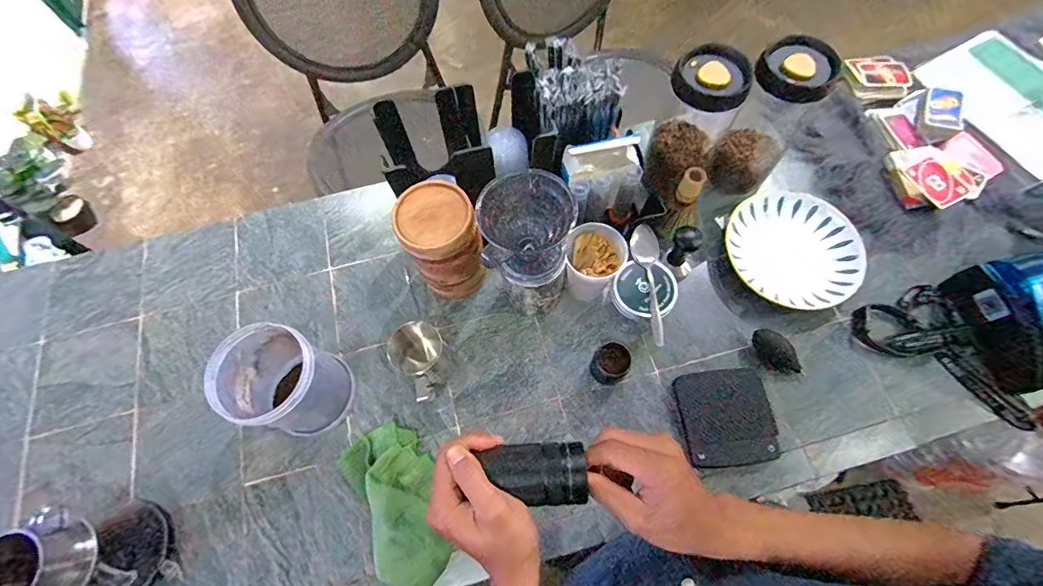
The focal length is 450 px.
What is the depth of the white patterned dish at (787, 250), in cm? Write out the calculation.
Edges: (725, 248), (866, 248)
Real size across the line of sight ≈ 22.3 cm
Size in the image = 866 - 725 = 141 px
Distance = focal length * real size / size in the image = 450 * 22.3 / 141 = 71.2 cm
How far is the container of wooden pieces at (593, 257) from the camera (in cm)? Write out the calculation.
Edges: (591, 222), (591, 301)
Real size across the line of sight ≈ 11.4 cm
Size in the image = 301 - 222 = 79 px
Distance = focal length * real size / size in the image = 450 * 11.4 / 79 = 64.9 cm
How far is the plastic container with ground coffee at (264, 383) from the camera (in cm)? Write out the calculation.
Edges: (203, 378), (354, 378)
Real size across the line of sight ≈ 19.6 cm
Size in the image = 354 - 203 = 151 px
Distance = focal length * real size / size in the image = 450 * 19.6 / 151 = 58.4 cm
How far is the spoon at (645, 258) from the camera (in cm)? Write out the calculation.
Edges: (634, 229), (663, 344)
Real size across the line of sight ≈ 16.1 cm
Size in the image = sqrt((663 - 634)^2 + (344 - 229)^2) = 119 px
Distance = focal length * real size / size in the image = 450 * 16.1 / 119 = 60.9 cm
